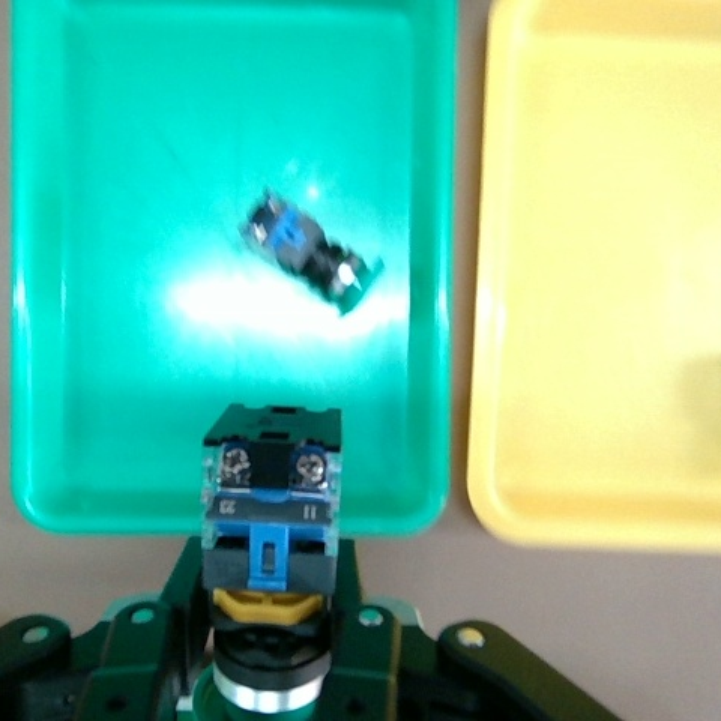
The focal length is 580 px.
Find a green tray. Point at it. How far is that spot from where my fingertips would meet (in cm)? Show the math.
Where the fingertips would meet: at (275, 574), depth: about 16.4 cm
Green tray: at (161, 113), depth: about 35.0 cm
Forward = object depth - fingertip depth = 35.0 - 16.4 = 18.6 cm
Right of the fingertips: about -8.1 cm
Down from the fingertips: about -21.1 cm
Straight-line distance = sqrt(forward^2 + right^2 + down^2) = sqrt(18.6^2 + (-8.1)^2 + (-21.1)^2) = 29.3 cm
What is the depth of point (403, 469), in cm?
36.0
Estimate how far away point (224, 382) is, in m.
0.356
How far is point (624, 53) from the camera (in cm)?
35.6
